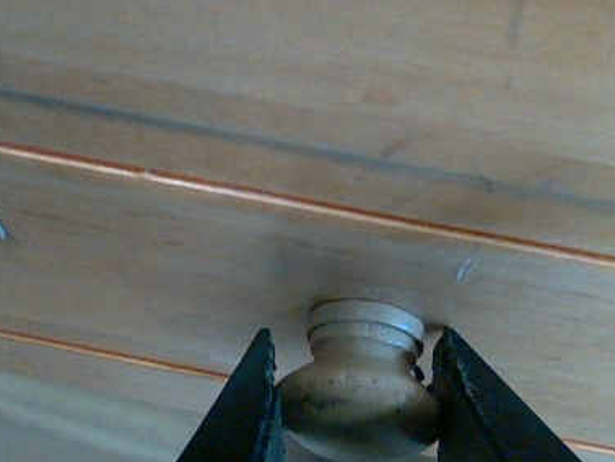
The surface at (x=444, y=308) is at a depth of 9.3cm.
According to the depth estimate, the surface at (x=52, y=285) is 10.8cm from the camera.
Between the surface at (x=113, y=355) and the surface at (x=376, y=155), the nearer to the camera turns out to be the surface at (x=376, y=155).
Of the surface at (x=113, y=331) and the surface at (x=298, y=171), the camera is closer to the surface at (x=298, y=171).
